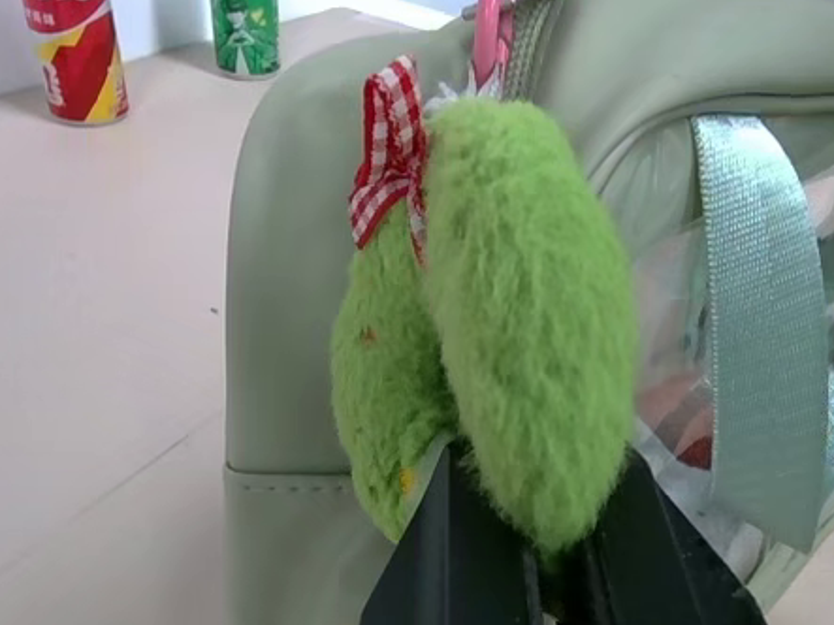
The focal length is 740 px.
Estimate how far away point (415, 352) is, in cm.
9.2
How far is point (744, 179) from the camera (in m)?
0.118
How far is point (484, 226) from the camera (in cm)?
6.8
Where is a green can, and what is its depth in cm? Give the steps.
Pixel: (245, 12)
Endpoints: (211, 15), (277, 13)
Apparent size = √((277 - 211)² + (15 - 13)²) = 66 px
Real size ≈ 5.4 cm
Distance = focal length · real size / apparent size = 740 · 5.4 / 66 = 60.5 cm
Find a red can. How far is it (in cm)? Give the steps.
Pixel: (68, 34)
Endpoints: (37, 42), (113, 29)
Apparent size = √((113 - 37)² + (42 - 29)²) = 77 px
Real size ≈ 5.0 cm
Distance = focal length · real size / apparent size = 740 · 5.0 / 77 = 48.1 cm
